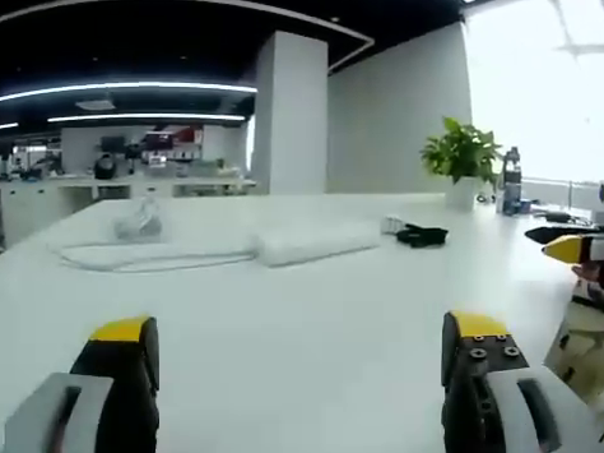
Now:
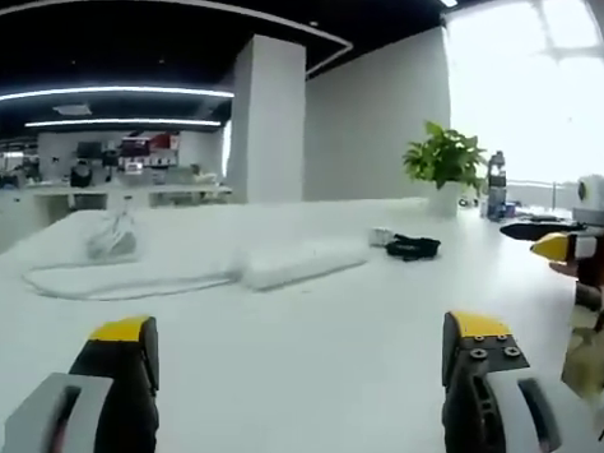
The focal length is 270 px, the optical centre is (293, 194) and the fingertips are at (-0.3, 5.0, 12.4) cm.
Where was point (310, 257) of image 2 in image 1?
[323, 240]
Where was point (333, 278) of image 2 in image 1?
[344, 260]
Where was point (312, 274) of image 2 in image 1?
[325, 255]
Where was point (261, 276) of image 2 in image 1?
[277, 255]
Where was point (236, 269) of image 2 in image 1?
[253, 249]
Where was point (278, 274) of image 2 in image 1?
[292, 254]
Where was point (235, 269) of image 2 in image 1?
[252, 249]
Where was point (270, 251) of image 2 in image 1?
[285, 234]
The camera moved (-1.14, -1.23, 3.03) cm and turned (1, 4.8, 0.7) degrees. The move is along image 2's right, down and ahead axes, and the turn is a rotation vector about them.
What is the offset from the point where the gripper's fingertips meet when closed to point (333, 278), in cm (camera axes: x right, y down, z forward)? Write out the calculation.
Match in image 1: (344, 260)
Lens distortion: too large to triangulate
Depth by eye ≈ 31.8 cm
Right of the camera ≈ 4.8 cm
Down from the camera ≈ 10.4 cm
Offset = (right, down, depth) - fingertips = (4.8, 10.4, 31.8) - (-0.3, 5.0, 12.4) = (5.1, 5.4, 19.4) cm
Between the fingers? no
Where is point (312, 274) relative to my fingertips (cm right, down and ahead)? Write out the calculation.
Match in image 1: (325, 255)
Lens distortion: too large to triangulate
Depth by eye ≈ 33.7 cm
Right of the camera ≈ 2.4 cm
Down from the camera ≈ 10.4 cm
Offset = (right, down, depth) - fingertips = (2.4, 10.4, 33.7) - (-0.3, 5.0, 12.4) = (2.7, 5.4, 21.3) cm
Between the fingers? no
